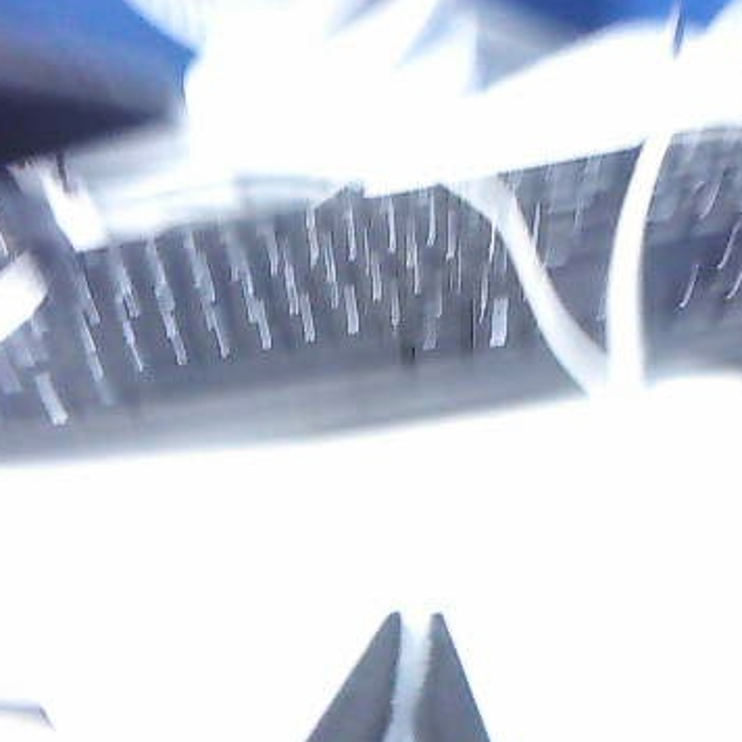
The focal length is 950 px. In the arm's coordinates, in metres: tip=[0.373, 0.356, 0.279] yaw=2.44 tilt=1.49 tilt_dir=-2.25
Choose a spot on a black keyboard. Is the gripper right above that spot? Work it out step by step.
Black keyboard: at (353, 311)
Spot straight below the gripper: below the picture
Offset right in the picture ≈ -0.081 m
Offset up in the picture ≈ 0.239 m
Picture right, in the arm's axes = (cos(yaw), sin(yaw)) = (cos(2.44), sin(2.44)) = (-0.764, 0.645)
Picture up, in the arm's axes = (-sin(yaw), cos(yaw)) = (-0.645, -0.764)
Move = offset right × picture right + offset up × picture up = -0.081 × (-0.764, 0.645) + 0.239 × (-0.645, -0.764) = (-0.092, -0.235) m
Goal = tip + move = (0.373, 0.356) + (-0.092, -0.235) = (0.281, 0.121) m
Length of the move = √((-0.092)² + (-0.235)²) = 0.252 m
Lined up (within 0.02 m)? 0.252 ≥ 0.02, so no
